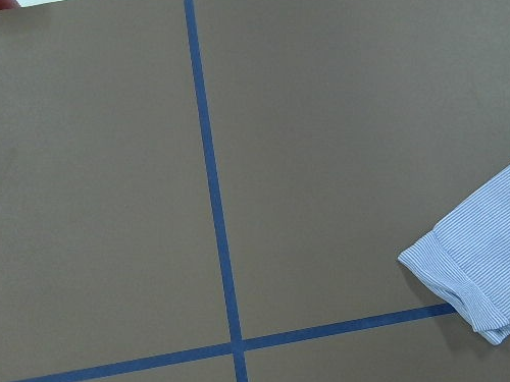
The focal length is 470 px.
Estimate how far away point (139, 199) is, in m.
0.457
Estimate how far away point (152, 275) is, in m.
0.439
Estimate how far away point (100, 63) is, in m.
0.493
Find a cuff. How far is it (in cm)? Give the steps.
Pixel: (428, 260)
Endpoints: (414, 244), (498, 344)
Apparent size = √((498 - 414)² + (344 - 244)²) = 131 px
True size ≈ 11.2 cm
Depth = focal length · true size / apparent size = 470 · 11.2 / 131 = 40.2 cm
